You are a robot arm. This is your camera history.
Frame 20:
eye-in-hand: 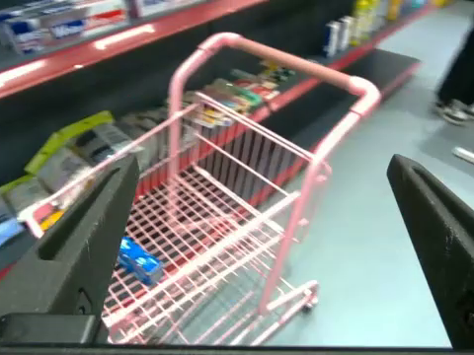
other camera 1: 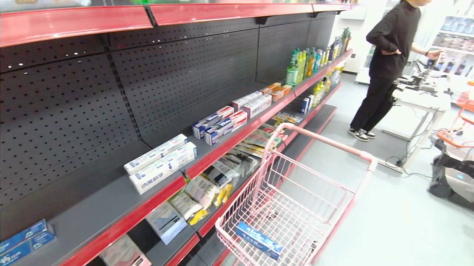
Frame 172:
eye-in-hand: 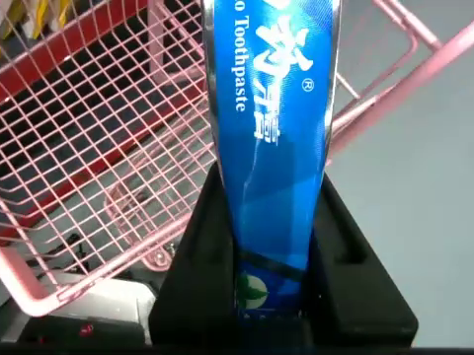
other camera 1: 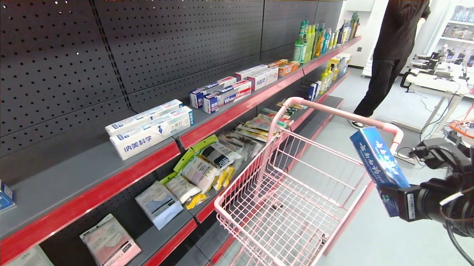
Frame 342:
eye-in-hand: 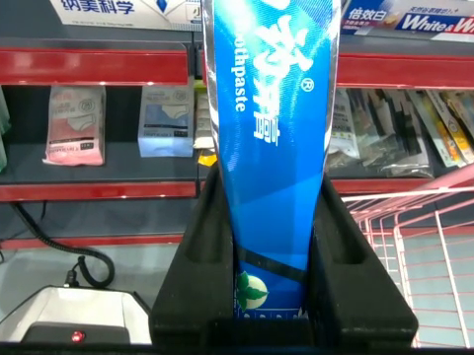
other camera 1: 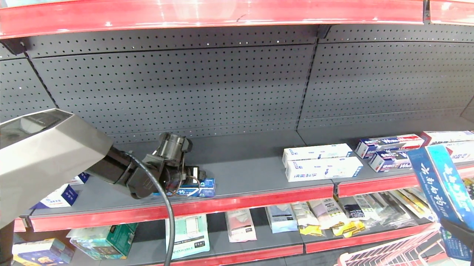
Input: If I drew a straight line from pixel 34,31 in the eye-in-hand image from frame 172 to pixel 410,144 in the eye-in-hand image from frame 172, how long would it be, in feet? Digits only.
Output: 3.7
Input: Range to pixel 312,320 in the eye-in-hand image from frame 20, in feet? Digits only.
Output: 3.7
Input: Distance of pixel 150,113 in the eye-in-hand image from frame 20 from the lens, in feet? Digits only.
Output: 3.6
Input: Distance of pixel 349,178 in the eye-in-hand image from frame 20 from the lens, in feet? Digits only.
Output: 5.2
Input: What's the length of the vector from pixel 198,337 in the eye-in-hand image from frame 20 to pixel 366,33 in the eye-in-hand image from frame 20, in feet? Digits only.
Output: 5.0
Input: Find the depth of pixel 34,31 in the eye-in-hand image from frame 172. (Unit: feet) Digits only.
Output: 1.9
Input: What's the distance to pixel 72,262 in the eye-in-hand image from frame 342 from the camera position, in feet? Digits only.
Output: 3.6
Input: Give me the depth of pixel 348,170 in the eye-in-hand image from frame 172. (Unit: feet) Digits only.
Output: 3.5
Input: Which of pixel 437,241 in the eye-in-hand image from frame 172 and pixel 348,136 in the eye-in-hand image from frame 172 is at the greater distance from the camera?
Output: pixel 437,241 in the eye-in-hand image from frame 172
